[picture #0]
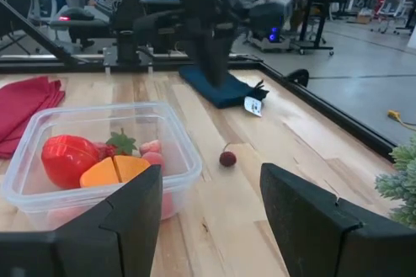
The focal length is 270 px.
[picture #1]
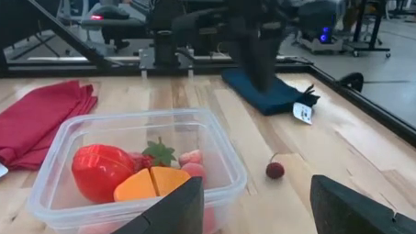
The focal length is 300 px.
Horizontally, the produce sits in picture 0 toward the left.
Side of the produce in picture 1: left.
